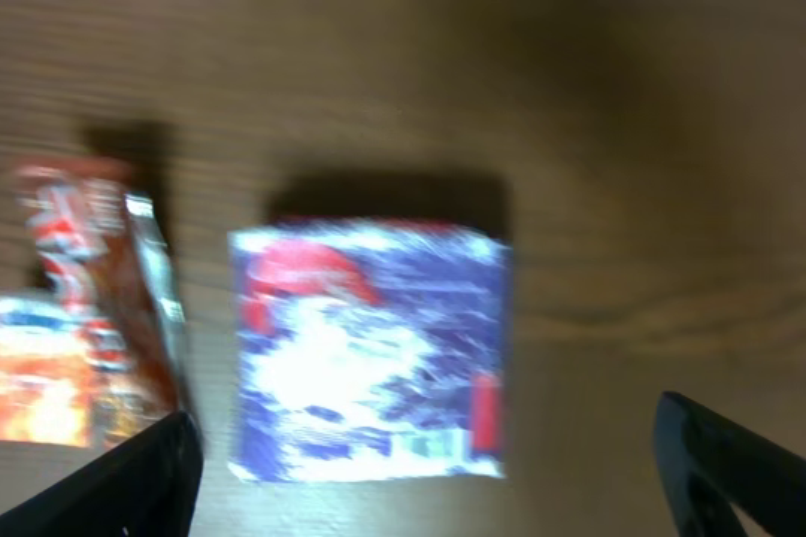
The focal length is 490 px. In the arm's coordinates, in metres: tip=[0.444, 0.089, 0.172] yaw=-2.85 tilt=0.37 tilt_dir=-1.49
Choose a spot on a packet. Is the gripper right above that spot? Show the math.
Packet: at (373, 297)
Going straight down, the gripper lands at: (392, 328)
Error right in the picture ≈ -0.008 m
Error up in the picture ≈ 0.014 m
Picture right, in the arm's axes = (cos(yaw), sin(yaw)) = (cos(-2.85), sin(-2.85)) = (-0.958, -0.287)
Picture up, in the arm's axes = (-sin(yaw), cos(yaw)) = (0.287, -0.958)
Move = error right * picture right + error up * picture up = -0.008 * (-0.958, -0.287) + 0.014 * (0.287, -0.958) = (0.012, -0.011) m
Goal = tip + move = (0.444, 0.089) + (0.012, -0.011) = (0.456, 0.078) m
Length of the move = sqrt(0.012^2 + (-0.011)^2) = 0.016 m
Lined up (within 0.02 m)? 0.016 < 0.02, so yes
